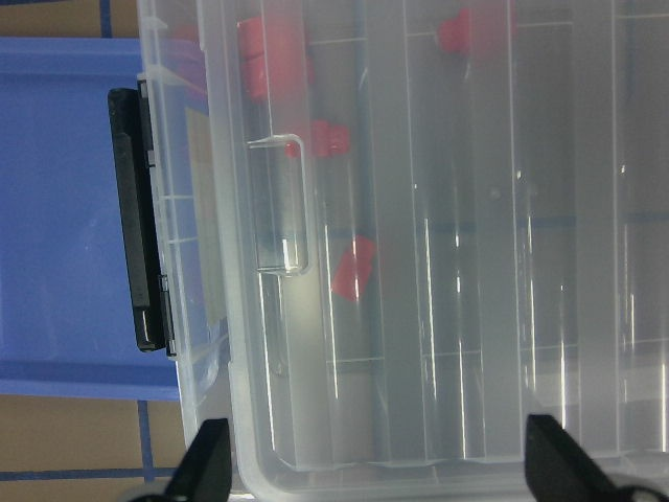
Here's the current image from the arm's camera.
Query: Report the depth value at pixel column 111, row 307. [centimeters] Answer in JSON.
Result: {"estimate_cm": 48.0}
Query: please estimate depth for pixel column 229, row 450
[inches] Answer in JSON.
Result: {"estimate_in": 5.8}
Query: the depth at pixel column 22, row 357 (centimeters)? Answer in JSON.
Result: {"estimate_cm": 48.8}
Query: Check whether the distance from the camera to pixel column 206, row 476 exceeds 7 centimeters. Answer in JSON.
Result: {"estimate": true}
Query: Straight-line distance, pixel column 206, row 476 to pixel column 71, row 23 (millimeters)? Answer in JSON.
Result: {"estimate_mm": 485}
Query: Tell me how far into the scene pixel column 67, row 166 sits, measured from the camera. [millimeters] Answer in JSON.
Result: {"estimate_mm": 469}
